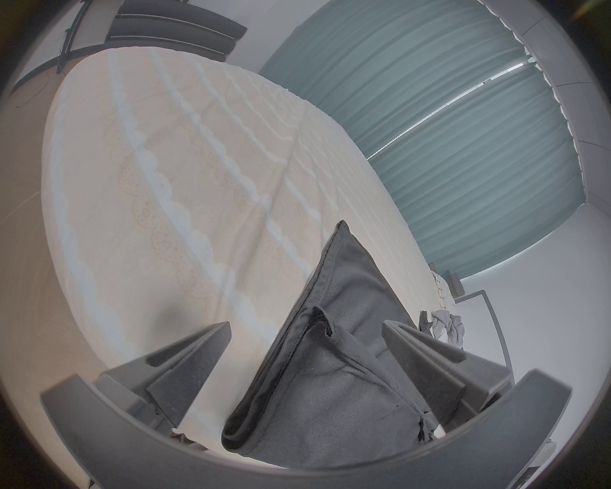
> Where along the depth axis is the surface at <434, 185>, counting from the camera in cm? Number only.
124.7
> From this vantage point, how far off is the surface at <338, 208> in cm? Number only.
29.4
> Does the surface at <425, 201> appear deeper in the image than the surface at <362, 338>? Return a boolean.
true
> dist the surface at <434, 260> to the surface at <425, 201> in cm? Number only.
70.8
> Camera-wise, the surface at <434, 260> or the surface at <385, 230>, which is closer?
surface at <385, 230>
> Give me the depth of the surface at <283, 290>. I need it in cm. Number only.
14.3
